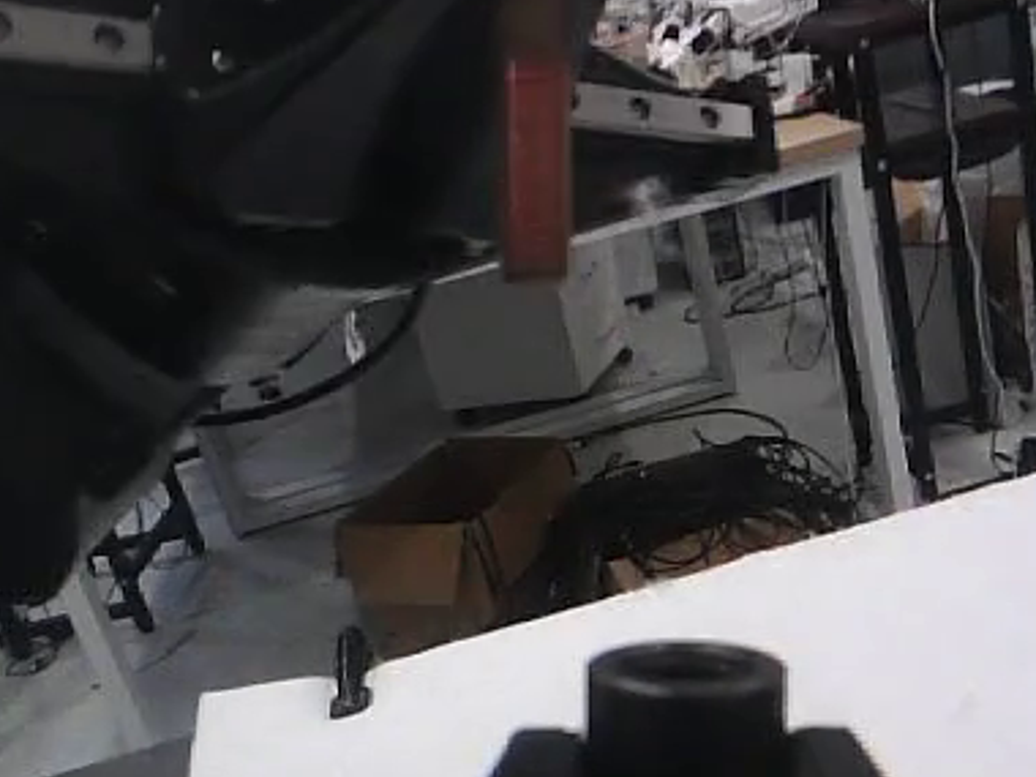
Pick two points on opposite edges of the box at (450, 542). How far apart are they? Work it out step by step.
Actual size: about 36.5 cm
Edge pixels: (352, 582), (567, 496)
Size in the image = sqrt((567 - 352)^2 + (582 - 496)^2) = 232 px
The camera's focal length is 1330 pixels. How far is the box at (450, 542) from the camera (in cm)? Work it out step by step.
Distance from the camera = focal length * actual size / size in the image = 1330 * 36.5 / 232 = 209.2 cm
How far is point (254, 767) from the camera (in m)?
0.664
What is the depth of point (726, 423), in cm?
274.6
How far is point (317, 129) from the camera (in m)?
0.185
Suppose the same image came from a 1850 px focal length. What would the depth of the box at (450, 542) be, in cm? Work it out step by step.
Distance from the camera = focal length * actual size / size in the image = 1850 * 36.5 / 232 = 291.1 cm
